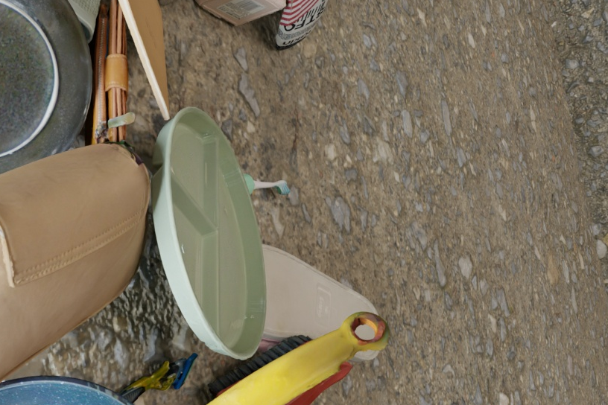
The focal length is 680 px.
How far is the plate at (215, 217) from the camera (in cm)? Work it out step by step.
Edges: (182, 109), (235, 359)
True size ≈ 23.1 cm
Size in pixels = √((235 - 182)² + (359 - 109)²) = 256 px
Depth = focal length × true size / size in pixels = 680 × 23.1 / 256 = 61.4 cm
